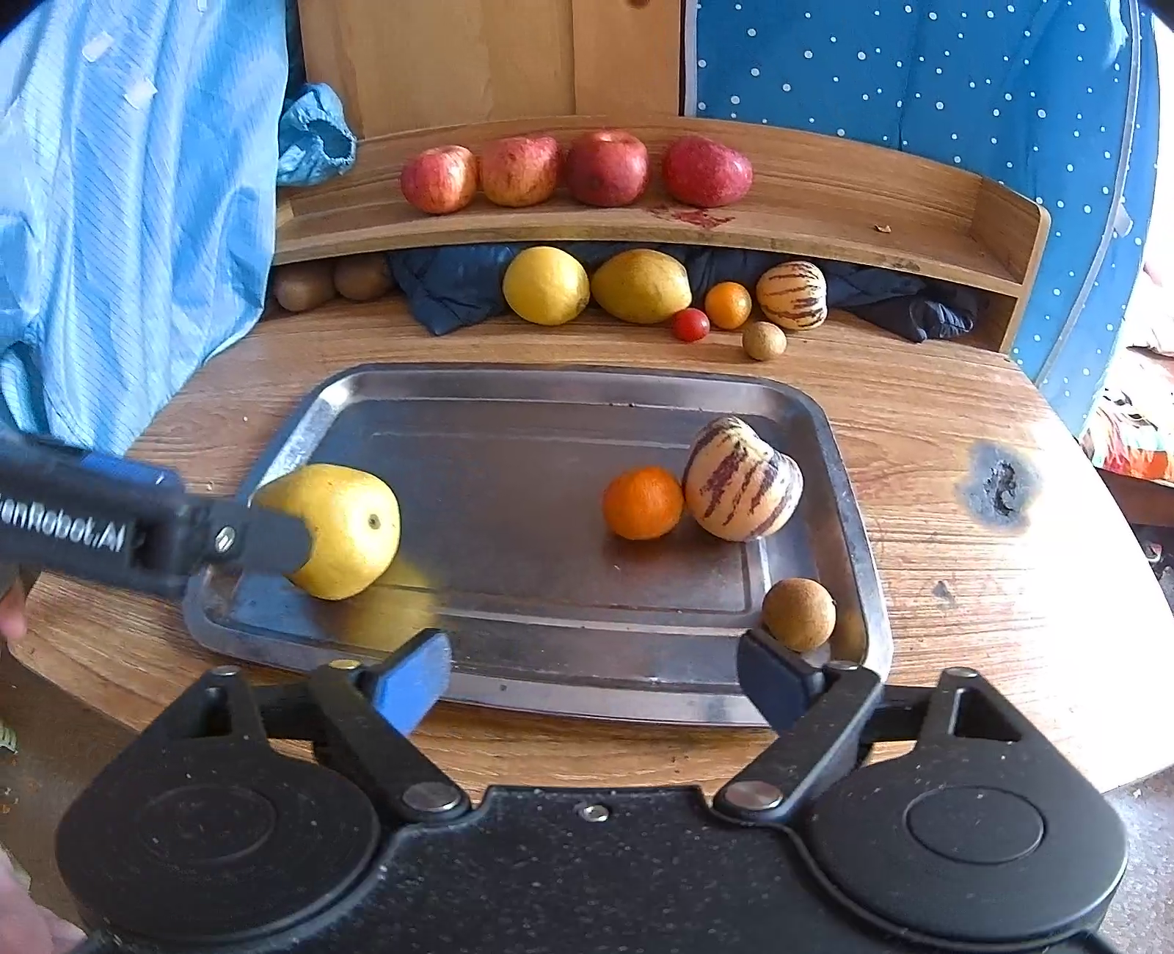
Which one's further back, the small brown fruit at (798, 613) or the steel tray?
The steel tray
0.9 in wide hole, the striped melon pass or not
No
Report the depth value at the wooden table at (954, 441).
About 11.0 in
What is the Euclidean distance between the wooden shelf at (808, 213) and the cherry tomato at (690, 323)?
About 6.4 in
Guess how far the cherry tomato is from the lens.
About 13.5 in
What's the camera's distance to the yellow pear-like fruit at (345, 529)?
About 7.3 in
